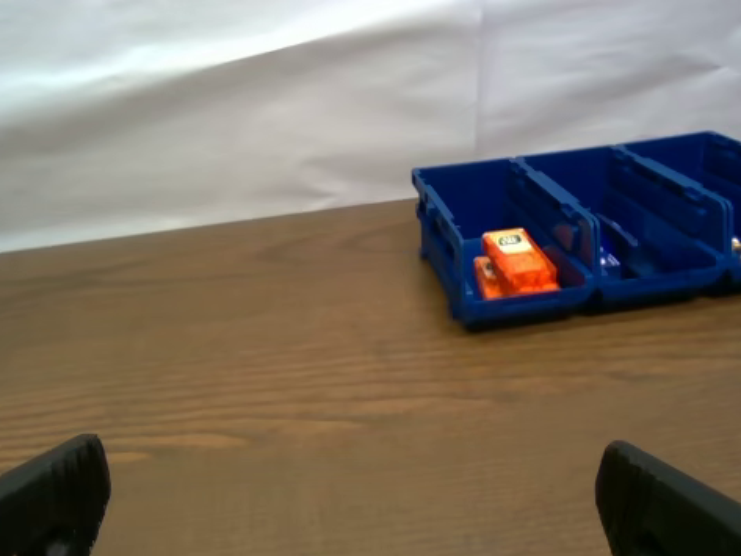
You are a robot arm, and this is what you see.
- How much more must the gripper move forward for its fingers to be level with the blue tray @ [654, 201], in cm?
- 35.8 centimeters or so.
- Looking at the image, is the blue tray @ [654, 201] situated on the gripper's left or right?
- That's right.
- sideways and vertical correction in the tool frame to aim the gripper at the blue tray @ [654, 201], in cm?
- It's 24.1 centimeters right and 5.4 centimeters down.
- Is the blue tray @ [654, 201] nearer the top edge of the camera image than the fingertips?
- Yes.
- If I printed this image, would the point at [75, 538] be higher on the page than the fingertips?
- No.
